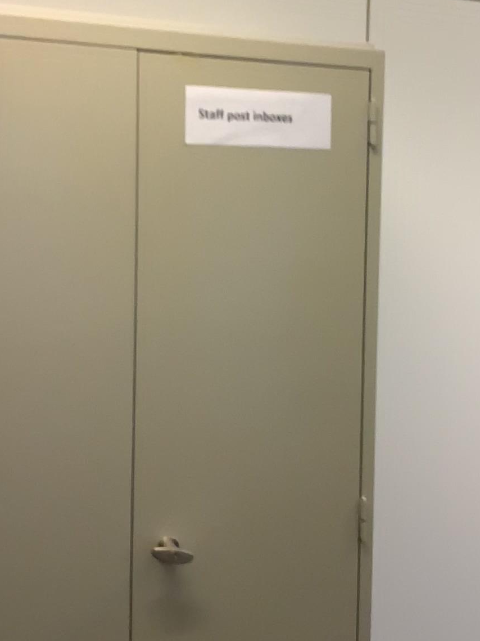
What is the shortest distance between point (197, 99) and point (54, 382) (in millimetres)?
560

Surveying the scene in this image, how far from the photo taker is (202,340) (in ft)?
5.54

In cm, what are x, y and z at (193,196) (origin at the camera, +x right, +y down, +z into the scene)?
(-8, -22, 164)

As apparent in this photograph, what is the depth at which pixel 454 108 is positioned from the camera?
94.6 inches

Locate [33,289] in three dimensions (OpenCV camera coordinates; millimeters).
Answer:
(-351, -54, 1562)

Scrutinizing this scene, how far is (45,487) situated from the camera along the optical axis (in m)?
1.62

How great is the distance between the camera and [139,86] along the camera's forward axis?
1.58m

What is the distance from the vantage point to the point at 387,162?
2350 mm

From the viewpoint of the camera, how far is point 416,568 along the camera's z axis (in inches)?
101

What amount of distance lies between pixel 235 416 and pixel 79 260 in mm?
423

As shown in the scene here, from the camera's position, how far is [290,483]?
1804mm

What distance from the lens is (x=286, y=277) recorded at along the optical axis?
173cm

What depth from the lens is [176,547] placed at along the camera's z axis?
1732mm

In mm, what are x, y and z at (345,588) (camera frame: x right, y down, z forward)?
(214, 540, 1886)
